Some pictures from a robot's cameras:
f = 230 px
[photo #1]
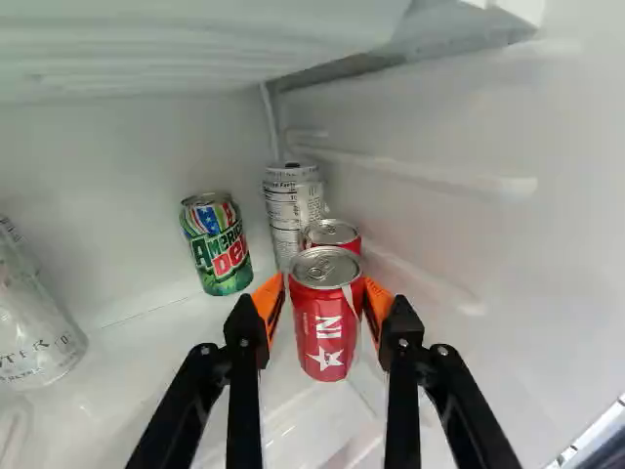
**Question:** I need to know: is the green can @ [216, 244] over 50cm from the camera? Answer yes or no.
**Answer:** no

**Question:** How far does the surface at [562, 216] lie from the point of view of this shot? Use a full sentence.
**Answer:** The range from the camera to the surface at [562, 216] is 11.1cm.

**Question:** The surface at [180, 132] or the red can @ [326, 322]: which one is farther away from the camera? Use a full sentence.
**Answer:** Of the surface at [180, 132] and the red can @ [326, 322], the one with the larger depth is the surface at [180, 132].

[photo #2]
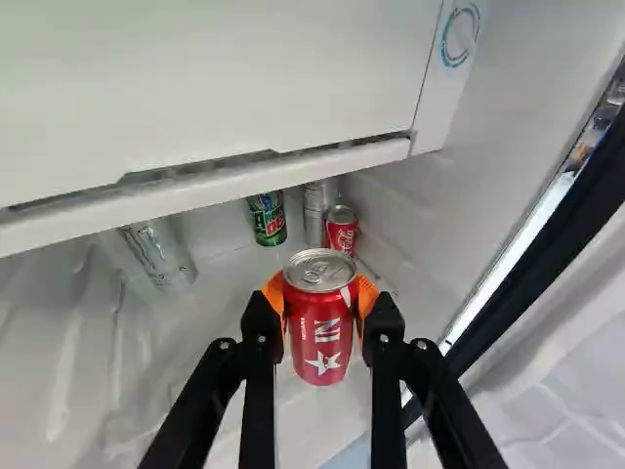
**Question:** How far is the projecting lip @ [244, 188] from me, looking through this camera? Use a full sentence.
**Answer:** The distance from the camera to the projecting lip @ [244, 188] is 15.3cm.

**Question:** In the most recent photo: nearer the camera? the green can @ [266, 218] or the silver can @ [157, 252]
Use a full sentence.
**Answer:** The nearer to the camera, of the green can @ [266, 218] and the silver can @ [157, 252], is the silver can.

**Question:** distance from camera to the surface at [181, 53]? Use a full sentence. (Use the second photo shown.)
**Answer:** Along the camera's viewing axis, the surface at [181, 53] is 9.4cm out.

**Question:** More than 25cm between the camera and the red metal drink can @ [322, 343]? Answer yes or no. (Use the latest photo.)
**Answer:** no

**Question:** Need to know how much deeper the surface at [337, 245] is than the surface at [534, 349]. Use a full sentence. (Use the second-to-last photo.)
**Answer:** The surface at [337, 245] is farther from the camera than the surface at [534, 349] by 6.9cm.

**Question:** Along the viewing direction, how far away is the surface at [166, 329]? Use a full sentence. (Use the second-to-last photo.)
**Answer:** The surface at [166, 329] has a depth from the camera of 27.2cm.

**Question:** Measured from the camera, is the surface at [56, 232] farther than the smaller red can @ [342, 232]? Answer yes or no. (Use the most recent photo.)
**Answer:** no

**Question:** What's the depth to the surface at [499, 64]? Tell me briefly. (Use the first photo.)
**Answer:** The surface at [499, 64] is at a depth of 11.3cm.

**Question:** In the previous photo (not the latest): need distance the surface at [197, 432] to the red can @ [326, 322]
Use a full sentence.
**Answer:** The straight-line distance between the surface at [197, 432] and the red can @ [326, 322] is 9.2cm.

